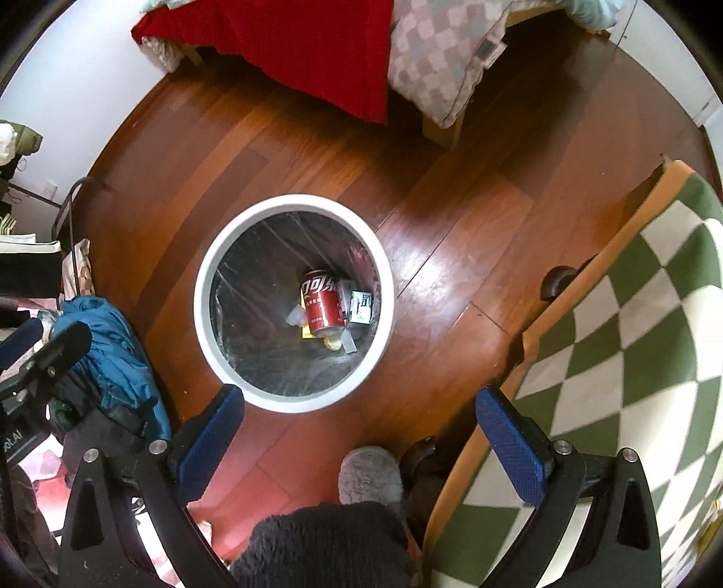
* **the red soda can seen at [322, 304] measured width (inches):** 2
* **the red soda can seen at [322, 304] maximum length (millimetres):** 113
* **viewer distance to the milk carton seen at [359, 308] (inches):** 16
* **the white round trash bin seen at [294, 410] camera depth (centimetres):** 27
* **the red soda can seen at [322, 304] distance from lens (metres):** 0.46
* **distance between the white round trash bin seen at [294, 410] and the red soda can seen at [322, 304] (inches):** 9
